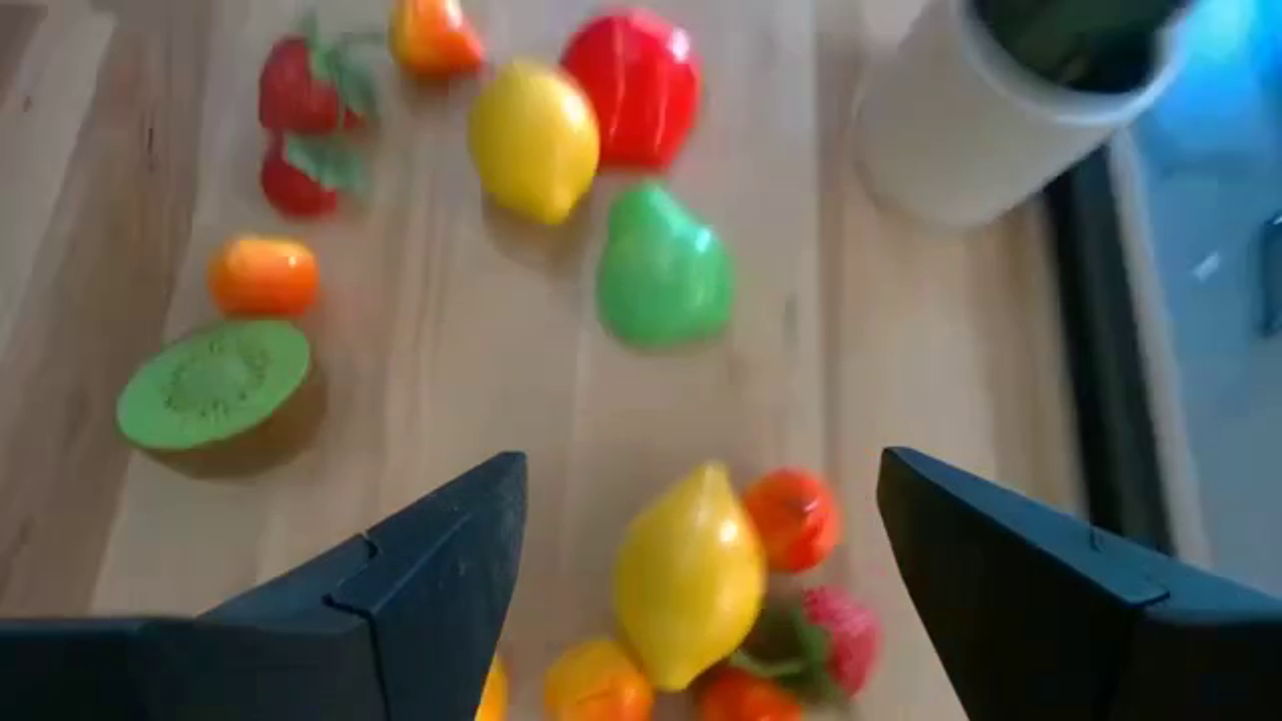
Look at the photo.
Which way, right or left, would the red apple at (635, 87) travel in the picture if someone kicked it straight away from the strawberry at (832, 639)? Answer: Left
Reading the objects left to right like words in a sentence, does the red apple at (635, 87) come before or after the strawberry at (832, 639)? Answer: Before
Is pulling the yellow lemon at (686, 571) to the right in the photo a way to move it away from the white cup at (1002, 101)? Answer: No
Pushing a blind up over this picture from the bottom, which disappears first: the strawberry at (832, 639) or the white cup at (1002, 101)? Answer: The strawberry
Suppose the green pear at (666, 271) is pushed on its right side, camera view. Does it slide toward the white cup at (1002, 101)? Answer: No
